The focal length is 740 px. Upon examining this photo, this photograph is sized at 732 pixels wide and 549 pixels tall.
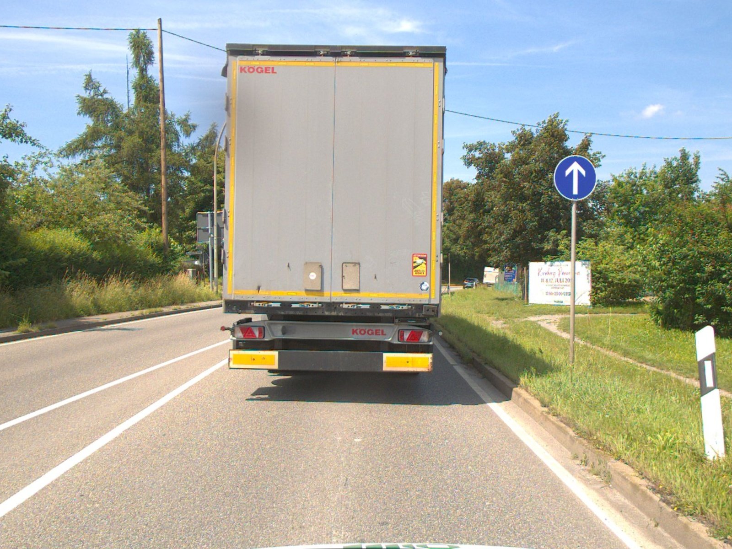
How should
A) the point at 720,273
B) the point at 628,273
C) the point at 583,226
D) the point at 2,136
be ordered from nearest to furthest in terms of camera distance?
the point at 2,136, the point at 720,273, the point at 628,273, the point at 583,226

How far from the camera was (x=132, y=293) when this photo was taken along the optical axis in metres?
25.3

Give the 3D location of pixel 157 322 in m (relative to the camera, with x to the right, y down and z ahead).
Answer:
(-6.00, 1.30, 21.21)

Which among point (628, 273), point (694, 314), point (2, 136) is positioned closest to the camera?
point (2, 136)

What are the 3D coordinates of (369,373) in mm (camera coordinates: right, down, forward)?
(51, 1443, 11274)

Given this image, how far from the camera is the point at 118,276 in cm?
2738

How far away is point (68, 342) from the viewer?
15.1m

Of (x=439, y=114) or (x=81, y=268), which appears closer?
(x=439, y=114)

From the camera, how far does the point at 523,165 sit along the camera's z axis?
119 feet

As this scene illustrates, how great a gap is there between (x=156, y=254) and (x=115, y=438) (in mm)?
26704

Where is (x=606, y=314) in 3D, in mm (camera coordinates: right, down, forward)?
(8386, 1310, 25834)

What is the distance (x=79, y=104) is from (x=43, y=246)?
21739 millimetres

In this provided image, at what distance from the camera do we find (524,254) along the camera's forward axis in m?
36.6

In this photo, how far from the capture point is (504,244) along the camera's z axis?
36213 mm

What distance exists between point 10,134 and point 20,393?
32.3 ft

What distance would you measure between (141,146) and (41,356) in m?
26.4

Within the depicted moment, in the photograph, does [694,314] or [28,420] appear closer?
[28,420]

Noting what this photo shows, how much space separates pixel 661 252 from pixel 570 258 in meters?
11.6

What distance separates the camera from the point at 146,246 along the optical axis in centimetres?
3179

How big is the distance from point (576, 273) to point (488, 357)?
1999 cm

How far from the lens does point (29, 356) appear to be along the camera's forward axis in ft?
42.0

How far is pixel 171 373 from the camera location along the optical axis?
10.9 m

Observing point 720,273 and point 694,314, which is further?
point 694,314
